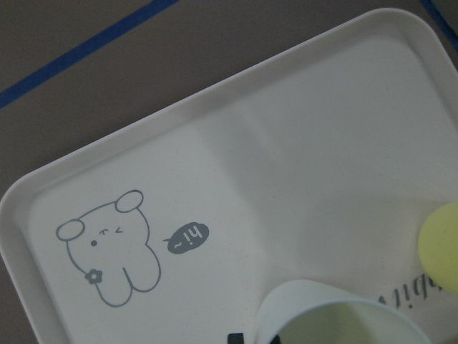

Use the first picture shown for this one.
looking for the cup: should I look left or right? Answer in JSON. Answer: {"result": "right"}
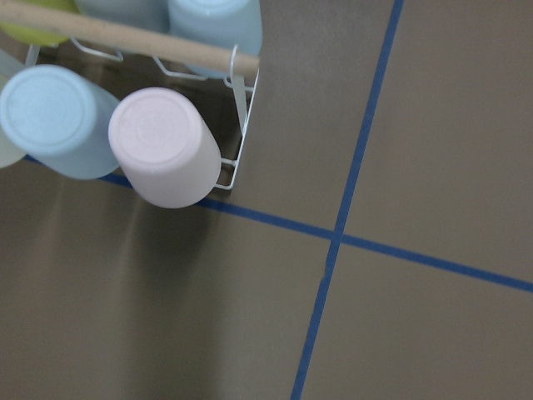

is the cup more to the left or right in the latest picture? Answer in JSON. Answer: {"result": "left"}
